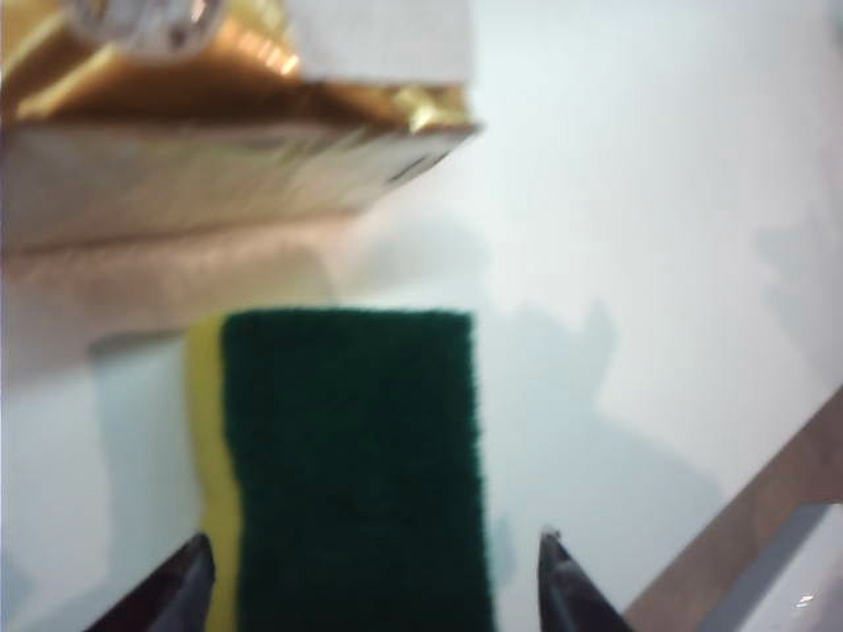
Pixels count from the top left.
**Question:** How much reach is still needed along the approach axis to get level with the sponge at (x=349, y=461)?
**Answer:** 40 mm.

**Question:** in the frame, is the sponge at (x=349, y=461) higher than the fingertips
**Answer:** Yes.

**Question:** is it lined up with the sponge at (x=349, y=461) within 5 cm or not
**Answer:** Yes.

